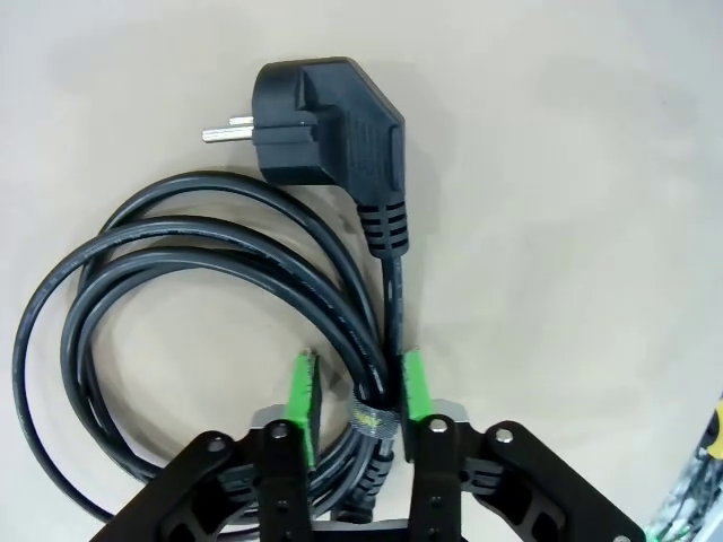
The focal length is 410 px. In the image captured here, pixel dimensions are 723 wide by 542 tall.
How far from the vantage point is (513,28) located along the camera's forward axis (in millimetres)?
118

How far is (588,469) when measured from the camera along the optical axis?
0.620 ft

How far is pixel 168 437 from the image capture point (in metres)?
0.160

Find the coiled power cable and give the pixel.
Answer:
[392,296]

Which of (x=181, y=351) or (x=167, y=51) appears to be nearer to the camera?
(x=167, y=51)

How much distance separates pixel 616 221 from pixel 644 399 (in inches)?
4.13

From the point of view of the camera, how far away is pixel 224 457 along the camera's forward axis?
9.4 cm

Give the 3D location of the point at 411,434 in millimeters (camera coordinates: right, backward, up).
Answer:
(14, -110, -44)

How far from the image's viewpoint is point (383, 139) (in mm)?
102

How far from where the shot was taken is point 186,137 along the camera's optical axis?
0.403 feet

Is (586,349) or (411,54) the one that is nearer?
(411,54)

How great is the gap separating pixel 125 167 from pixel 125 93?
27 millimetres

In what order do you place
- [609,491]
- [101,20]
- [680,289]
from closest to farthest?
[101,20] → [680,289] → [609,491]

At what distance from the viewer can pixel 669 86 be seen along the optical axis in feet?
0.414

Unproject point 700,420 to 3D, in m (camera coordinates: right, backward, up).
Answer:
(0.223, -0.192, -0.094)

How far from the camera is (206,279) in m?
0.139

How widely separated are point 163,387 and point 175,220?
74mm

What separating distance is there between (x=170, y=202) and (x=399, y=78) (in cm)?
8.7
